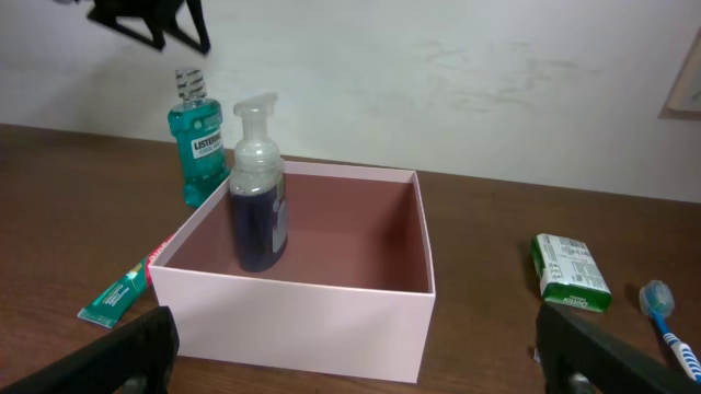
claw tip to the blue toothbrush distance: 0.385 m
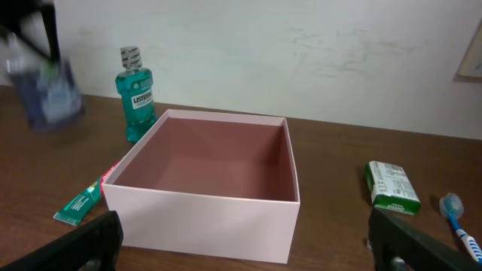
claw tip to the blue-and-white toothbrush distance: 0.386 m
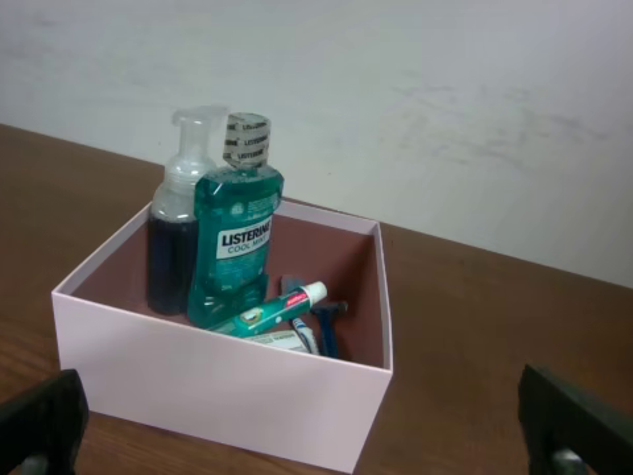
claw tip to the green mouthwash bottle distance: 0.225 m
